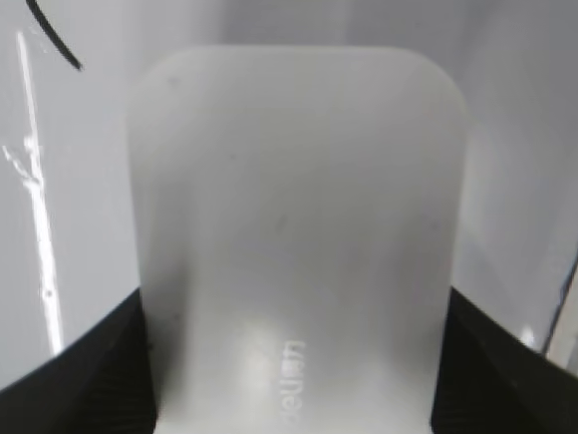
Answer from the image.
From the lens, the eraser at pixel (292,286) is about 0.097 m away.
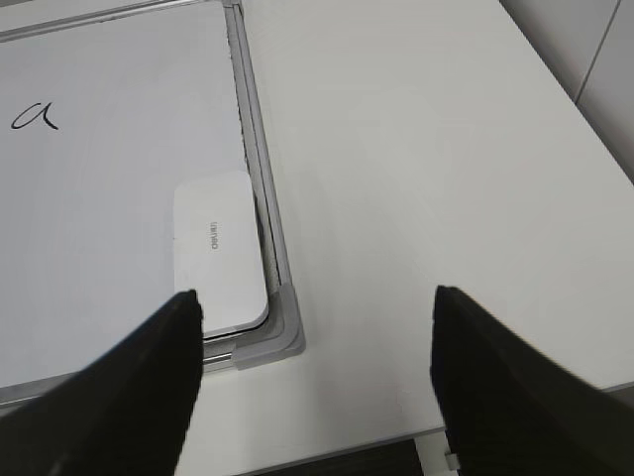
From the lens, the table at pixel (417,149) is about 0.438 m away.
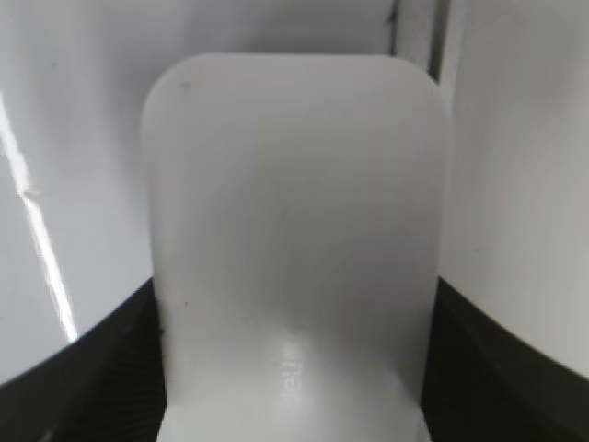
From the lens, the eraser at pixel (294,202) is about 0.090 m away.
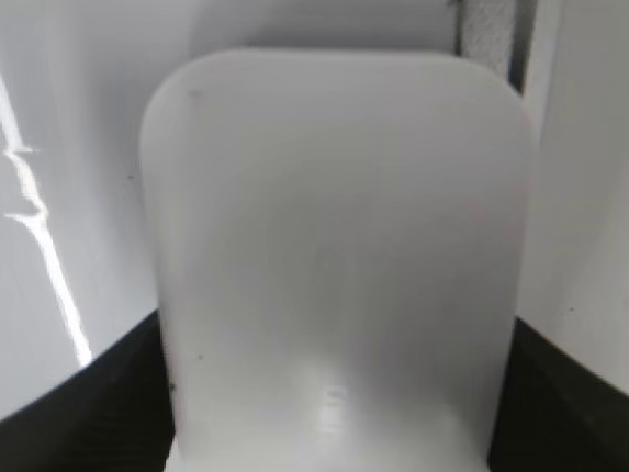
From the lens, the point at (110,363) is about 0.093 m away.
